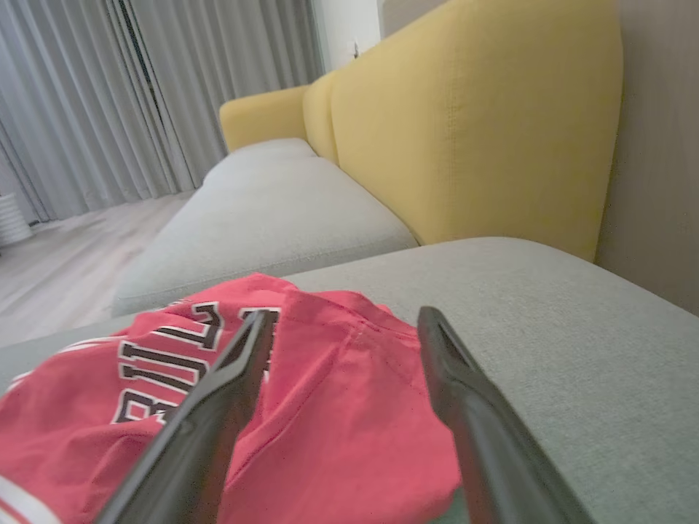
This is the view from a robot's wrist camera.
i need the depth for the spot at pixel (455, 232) Maybe 61.8 centimetres.
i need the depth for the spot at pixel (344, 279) Maybe 41.8 centimetres.
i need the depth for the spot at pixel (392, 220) Maybe 70.1 centimetres.
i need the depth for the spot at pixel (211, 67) Maybe 319.6 centimetres.
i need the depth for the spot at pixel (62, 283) Maybe 168.4 centimetres.
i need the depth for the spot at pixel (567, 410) Maybe 20.9 centimetres.
